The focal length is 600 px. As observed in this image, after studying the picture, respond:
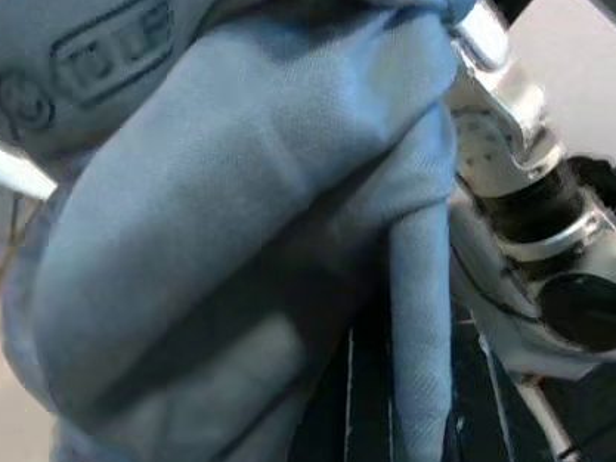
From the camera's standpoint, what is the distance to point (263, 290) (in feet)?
0.304

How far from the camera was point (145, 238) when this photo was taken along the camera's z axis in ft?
0.253

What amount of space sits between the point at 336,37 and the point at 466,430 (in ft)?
0.169

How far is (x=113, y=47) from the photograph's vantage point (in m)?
0.118

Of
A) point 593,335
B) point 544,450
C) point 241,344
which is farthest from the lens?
point 593,335

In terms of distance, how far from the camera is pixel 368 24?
0.250 ft

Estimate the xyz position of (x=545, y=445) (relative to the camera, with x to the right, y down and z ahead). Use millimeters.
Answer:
(29, 27, 72)

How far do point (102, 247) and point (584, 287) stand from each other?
1.023 ft

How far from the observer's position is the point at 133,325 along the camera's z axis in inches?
3.32

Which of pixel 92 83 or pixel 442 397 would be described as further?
pixel 92 83

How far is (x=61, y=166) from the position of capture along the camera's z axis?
0.129 m

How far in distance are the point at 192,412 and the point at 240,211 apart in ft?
0.142

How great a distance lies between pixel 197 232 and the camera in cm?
7.8

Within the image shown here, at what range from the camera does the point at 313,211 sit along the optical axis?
82mm

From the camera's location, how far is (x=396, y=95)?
0.076m

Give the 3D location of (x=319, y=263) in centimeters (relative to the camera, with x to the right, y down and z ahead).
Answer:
(0.2, 0.5, 8.8)

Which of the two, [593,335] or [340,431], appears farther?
[593,335]

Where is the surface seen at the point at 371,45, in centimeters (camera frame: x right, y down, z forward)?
(0.8, -2.4, 7.6)

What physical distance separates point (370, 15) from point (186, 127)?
27 millimetres

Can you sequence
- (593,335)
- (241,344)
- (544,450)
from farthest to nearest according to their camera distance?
(593,335), (241,344), (544,450)

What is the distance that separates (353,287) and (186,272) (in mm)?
25

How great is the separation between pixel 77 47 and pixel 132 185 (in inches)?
2.19

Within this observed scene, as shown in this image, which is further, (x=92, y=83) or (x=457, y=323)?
(x=92, y=83)
